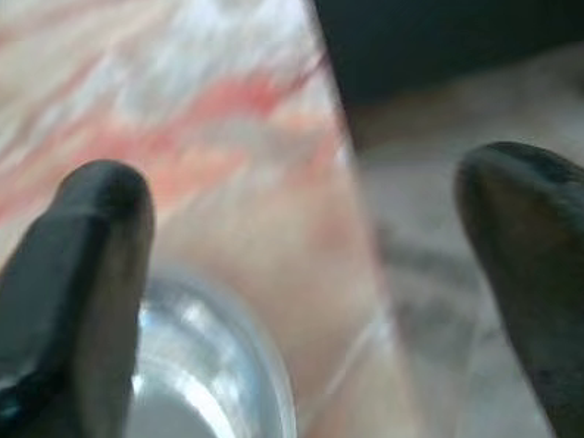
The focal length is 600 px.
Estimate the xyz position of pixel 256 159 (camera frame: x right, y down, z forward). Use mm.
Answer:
(-20, -33, 317)

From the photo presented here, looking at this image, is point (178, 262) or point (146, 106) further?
point (146, 106)

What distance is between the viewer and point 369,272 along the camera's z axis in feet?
0.80

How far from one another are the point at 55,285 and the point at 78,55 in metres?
0.49

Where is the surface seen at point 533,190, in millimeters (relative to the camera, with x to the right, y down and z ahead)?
(33, -4, 83)

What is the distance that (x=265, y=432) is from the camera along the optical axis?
184mm

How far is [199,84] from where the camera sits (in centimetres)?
39.8

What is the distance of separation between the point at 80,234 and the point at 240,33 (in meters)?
0.40

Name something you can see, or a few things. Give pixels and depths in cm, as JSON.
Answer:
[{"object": "bowl", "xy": [200, 418], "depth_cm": 21.1}]

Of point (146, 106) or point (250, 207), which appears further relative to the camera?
point (146, 106)

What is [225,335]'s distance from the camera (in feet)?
0.69

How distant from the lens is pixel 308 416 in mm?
204

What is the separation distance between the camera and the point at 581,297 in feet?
0.24

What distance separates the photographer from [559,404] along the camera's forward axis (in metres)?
0.08

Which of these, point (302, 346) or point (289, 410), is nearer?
point (289, 410)

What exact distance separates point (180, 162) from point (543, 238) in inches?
10.84

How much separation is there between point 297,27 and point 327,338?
270 mm

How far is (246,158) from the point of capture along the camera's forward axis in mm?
321
